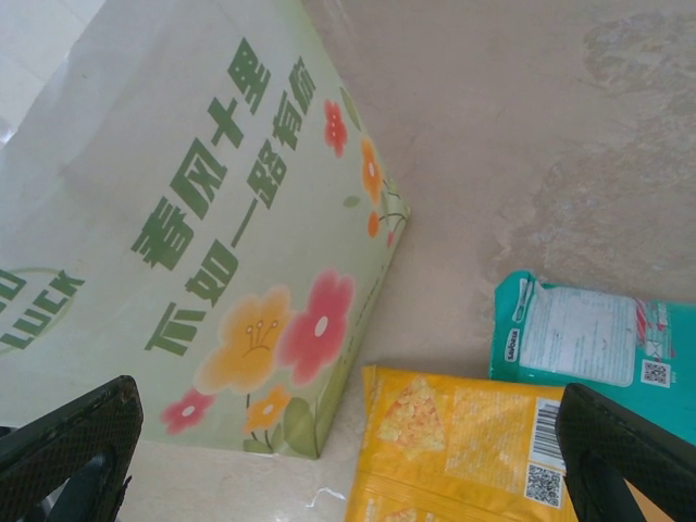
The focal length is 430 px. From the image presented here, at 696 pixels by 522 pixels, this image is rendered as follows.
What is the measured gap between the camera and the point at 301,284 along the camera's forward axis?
0.751 feet

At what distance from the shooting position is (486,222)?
1.071 feet

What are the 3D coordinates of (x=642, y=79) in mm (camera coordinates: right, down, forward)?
(226, -136, 323)

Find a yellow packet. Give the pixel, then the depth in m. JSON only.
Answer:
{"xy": [456, 446], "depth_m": 0.236}

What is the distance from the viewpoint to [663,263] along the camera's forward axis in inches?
10.47

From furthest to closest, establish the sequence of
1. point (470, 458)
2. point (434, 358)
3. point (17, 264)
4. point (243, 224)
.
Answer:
point (434, 358), point (470, 458), point (243, 224), point (17, 264)

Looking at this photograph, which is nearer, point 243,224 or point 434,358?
point 243,224

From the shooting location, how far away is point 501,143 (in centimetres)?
35.0

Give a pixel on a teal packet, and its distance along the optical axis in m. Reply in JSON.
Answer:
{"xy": [576, 332], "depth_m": 0.241}

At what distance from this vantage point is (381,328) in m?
0.325

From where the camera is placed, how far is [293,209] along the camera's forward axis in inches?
8.16

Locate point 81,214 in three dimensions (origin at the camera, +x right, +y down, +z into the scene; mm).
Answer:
(-77, -13, 123)

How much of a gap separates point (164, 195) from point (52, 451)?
0.095 meters

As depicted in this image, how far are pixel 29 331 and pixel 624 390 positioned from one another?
0.853ft

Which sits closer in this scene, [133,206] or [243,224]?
[133,206]

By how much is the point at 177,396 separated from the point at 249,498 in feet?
0.598

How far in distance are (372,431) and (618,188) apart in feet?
0.773

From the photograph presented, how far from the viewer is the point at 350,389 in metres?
0.314

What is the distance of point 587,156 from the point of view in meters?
0.316
